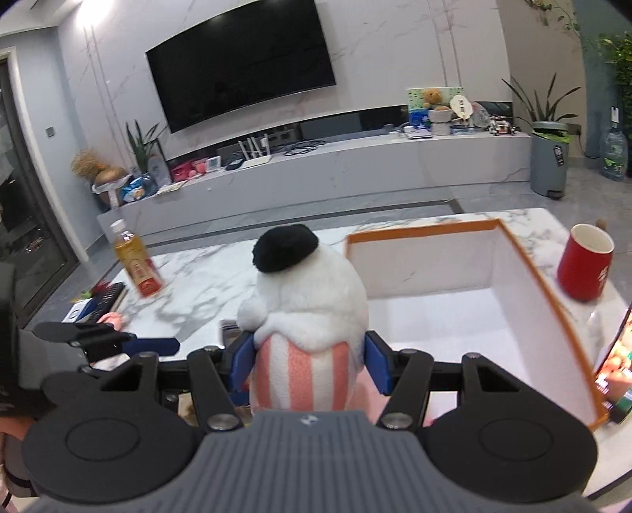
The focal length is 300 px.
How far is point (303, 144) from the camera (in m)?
1.814
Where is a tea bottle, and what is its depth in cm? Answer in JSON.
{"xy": [136, 264], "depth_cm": 55.2}
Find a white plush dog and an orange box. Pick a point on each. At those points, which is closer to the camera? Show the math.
White plush dog: pixel (308, 300), depth ≈ 11.5 cm
Orange box: pixel (545, 292), depth ≈ 22.1 cm
Compare the depths: 11.5 < 22.1
Answer: white plush dog
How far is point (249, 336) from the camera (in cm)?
11.8
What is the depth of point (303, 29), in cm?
130.0
